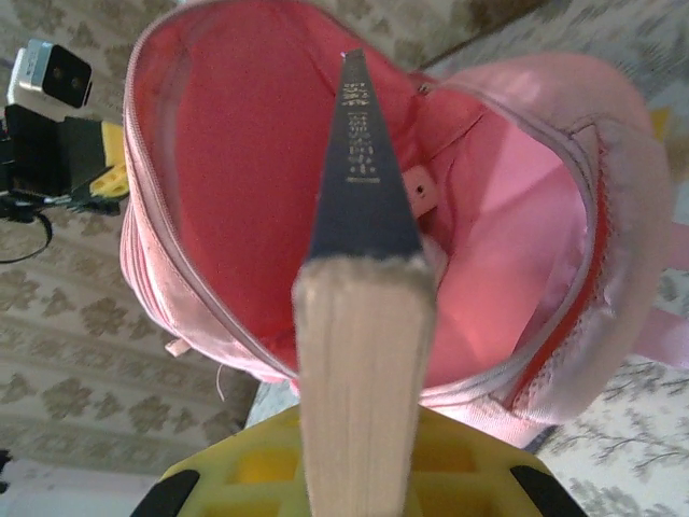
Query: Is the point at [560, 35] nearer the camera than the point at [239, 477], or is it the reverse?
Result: The point at [239, 477].
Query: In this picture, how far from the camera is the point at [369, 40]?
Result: 0.771 m.
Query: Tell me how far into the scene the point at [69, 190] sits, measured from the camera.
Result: 0.323 m.
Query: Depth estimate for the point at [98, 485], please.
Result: 0.429 m.
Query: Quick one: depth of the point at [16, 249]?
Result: 0.646 m.
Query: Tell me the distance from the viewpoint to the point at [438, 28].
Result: 0.693 m.
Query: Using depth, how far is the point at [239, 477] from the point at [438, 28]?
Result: 0.773 m.
